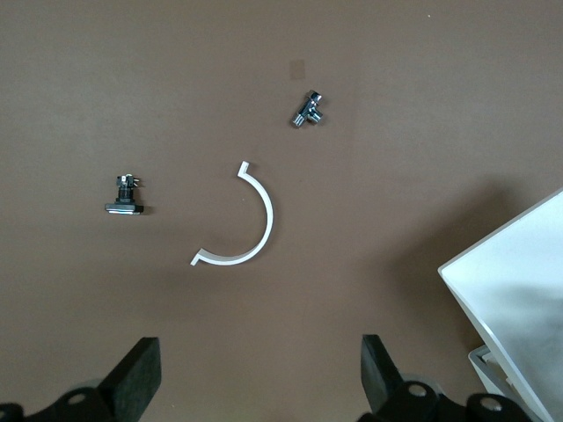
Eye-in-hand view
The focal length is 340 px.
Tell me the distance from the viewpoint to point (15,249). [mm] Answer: Approx. 595 mm.
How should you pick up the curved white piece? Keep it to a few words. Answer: Pinch gently across its thin width.
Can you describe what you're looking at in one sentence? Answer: A brown surface holds a curved white strip and two small shiny metallic parts, with a white box-like object at the right edge and my black gripper fingers at the bottom.
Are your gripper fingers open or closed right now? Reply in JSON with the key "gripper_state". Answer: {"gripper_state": "open"}
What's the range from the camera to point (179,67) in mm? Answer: Approx. 540 mm.
